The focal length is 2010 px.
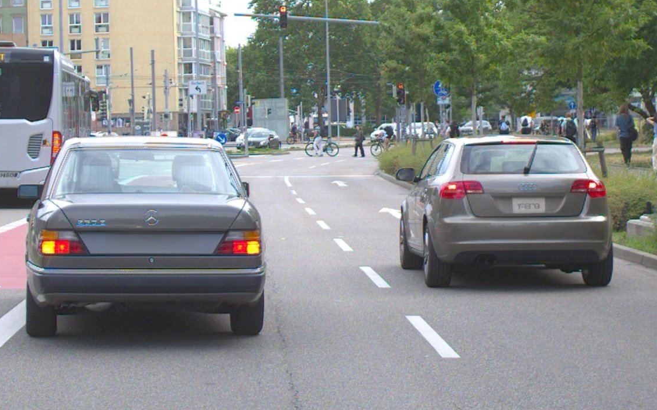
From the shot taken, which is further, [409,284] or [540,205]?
[409,284]

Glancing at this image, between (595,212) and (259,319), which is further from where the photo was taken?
(595,212)

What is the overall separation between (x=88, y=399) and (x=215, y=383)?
0.91 meters

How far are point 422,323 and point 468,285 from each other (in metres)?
3.15

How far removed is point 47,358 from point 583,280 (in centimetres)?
801

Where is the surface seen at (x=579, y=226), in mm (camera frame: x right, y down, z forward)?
(2236, 185, 17891)

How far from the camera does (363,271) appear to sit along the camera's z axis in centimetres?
2117

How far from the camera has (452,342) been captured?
14.0 m

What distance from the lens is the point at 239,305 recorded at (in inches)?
522

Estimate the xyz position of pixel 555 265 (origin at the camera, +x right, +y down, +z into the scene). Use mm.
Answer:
(2049, 548, 18205)

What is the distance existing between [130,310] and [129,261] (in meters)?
0.65

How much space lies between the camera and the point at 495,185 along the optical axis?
18.0 m

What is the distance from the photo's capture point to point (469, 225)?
1792 centimetres

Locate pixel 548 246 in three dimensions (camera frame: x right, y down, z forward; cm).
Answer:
(196, 37, 1786)

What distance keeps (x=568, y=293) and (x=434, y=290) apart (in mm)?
1220

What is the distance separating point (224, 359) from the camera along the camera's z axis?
13047mm

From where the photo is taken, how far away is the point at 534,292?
18.3m

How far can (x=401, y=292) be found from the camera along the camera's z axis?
1842 centimetres

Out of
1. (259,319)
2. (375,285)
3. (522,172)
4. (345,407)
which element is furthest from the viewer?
(375,285)

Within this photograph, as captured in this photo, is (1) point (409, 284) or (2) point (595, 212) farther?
(1) point (409, 284)

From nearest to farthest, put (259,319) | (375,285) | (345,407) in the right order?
(345,407) → (259,319) → (375,285)

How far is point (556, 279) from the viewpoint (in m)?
19.9

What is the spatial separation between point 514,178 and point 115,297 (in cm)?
597
